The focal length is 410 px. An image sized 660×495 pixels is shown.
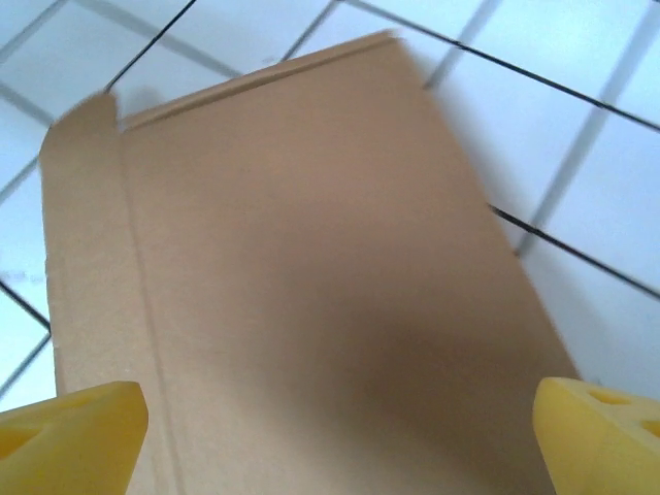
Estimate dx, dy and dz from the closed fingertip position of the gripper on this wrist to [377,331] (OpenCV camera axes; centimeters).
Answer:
(1.8, -0.1, 7.8)

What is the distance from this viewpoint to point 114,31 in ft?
1.018

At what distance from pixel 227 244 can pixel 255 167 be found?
1.66 inches

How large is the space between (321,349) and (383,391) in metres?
0.030

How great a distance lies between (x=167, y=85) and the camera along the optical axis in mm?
288

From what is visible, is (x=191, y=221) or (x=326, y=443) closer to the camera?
(x=326, y=443)

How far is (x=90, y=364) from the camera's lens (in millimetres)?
177

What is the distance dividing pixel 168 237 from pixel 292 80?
105 millimetres

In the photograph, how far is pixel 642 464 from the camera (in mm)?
62

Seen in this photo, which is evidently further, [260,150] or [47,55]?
[47,55]

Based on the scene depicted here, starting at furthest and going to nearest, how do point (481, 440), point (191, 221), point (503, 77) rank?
1. point (503, 77)
2. point (191, 221)
3. point (481, 440)

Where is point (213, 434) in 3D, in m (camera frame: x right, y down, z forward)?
(-0.046, 0.073, 0.163)

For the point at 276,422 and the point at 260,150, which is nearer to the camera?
the point at 276,422

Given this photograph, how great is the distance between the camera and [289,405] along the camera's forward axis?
0.164 m

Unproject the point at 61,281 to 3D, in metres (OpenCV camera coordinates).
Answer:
(-0.128, 0.014, 0.192)

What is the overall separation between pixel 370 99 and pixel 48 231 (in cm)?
17.5

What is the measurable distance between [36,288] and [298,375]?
0.600 feet

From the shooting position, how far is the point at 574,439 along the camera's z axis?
0.256 feet

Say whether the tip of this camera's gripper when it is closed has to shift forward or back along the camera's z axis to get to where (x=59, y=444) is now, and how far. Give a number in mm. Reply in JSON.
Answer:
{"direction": "back", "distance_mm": 26}

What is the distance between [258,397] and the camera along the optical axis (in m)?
0.166

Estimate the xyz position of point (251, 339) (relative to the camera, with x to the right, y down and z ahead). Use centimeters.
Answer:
(-3.4, 3.8, 17.4)

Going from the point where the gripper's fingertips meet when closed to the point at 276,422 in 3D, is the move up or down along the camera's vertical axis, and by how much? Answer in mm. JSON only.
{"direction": "down", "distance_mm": 34}

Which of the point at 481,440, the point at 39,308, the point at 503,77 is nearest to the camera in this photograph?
the point at 481,440

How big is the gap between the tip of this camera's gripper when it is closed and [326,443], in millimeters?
77

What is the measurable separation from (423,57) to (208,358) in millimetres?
236

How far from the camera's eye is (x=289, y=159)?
203mm

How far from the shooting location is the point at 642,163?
0.237m
